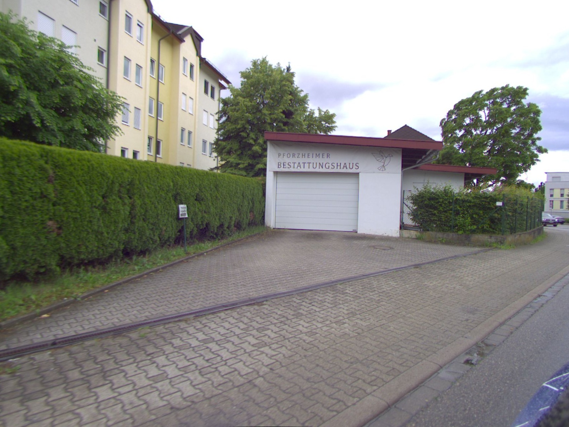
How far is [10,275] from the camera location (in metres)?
4.68

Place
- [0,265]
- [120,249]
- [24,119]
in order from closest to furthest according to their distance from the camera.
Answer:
[0,265] → [120,249] → [24,119]

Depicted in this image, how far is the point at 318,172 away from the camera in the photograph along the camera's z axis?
1554cm

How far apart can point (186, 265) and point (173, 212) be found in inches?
59.9

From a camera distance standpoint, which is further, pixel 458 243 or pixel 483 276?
pixel 458 243

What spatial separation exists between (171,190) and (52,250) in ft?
10.9

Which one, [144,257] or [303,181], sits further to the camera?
[303,181]

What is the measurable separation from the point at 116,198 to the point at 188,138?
25.7 metres

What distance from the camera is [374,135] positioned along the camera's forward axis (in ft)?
46.5

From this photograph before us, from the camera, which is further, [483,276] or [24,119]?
[24,119]

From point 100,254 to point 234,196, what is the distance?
5.93 metres

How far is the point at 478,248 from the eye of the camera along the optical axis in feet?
41.1

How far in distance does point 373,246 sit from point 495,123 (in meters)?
23.2

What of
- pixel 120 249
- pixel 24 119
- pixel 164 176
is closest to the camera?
pixel 120 249

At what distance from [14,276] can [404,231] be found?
42.7 feet

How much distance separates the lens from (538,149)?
96.1 feet

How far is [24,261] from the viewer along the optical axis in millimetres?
4499

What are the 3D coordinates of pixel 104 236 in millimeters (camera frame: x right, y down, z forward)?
(-3024, 373, 5802)

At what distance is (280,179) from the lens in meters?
15.9

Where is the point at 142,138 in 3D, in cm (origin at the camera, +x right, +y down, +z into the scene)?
(-974, -496, 2381)

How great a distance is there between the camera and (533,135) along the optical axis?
28886 mm

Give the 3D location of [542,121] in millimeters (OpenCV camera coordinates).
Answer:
(19608, -6725, 27634)

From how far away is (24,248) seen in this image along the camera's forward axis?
4475 mm
